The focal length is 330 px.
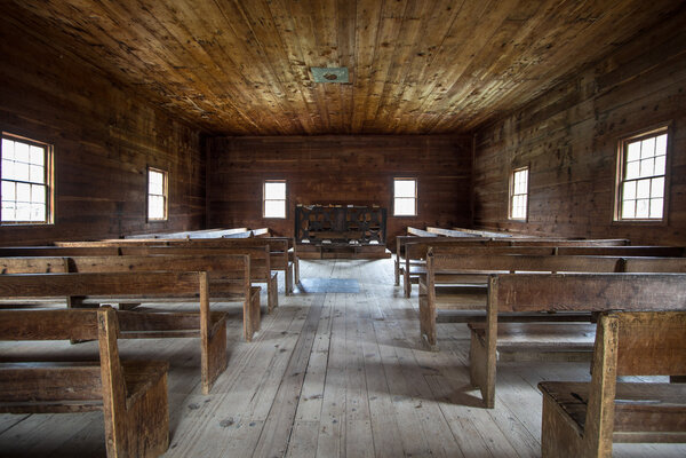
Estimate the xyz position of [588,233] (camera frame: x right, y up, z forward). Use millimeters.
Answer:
(3727, -61, 4977)

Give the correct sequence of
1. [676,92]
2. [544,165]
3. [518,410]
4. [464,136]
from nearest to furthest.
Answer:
[518,410] < [676,92] < [544,165] < [464,136]

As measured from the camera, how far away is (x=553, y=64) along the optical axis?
4.89 meters

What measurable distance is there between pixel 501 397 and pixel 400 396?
0.58 m

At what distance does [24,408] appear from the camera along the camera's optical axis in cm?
112

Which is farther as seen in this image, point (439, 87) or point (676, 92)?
point (439, 87)

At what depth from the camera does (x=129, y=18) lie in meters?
3.83

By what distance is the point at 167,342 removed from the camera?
106 inches

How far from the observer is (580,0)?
11.3 ft

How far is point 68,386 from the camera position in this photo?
112cm

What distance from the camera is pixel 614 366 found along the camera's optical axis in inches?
35.5

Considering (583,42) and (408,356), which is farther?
(583,42)

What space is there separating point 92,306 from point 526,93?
23.3 ft

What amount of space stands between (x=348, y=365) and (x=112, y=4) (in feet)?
14.5

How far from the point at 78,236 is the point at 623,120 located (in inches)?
310

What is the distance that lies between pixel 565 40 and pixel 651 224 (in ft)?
8.34

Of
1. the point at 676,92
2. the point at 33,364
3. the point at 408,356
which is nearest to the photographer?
the point at 33,364

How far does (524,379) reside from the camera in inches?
83.0

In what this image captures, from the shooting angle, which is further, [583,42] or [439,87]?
[439,87]

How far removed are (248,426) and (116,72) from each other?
19.7 ft

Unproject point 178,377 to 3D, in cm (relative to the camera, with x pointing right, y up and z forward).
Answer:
(-106, -95, 211)

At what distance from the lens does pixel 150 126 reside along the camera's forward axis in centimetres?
676

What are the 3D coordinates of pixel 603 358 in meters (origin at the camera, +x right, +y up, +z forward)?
(0.72, -0.36, 0.91)
